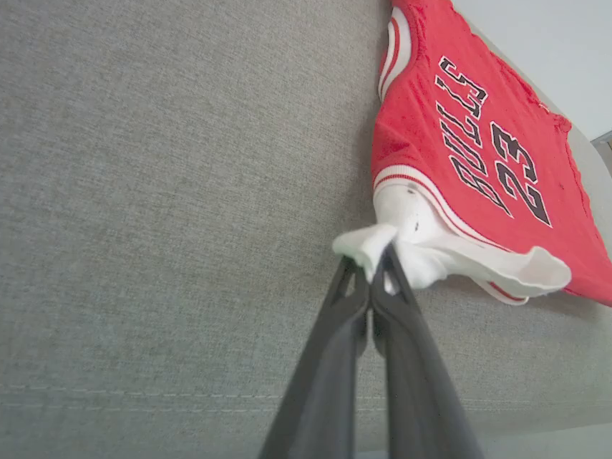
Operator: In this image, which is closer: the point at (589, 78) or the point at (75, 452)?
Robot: The point at (75, 452).
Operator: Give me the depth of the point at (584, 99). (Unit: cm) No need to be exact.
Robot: 127 cm.
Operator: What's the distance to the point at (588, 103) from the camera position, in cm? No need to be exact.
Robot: 129 cm.
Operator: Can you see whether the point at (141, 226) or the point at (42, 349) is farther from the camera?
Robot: The point at (141, 226).
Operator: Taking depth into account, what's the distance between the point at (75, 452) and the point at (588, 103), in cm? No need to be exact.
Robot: 182 cm.
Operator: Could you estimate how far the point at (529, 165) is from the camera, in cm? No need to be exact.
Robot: 33 cm.
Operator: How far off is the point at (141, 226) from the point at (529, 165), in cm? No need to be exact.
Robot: 36 cm.
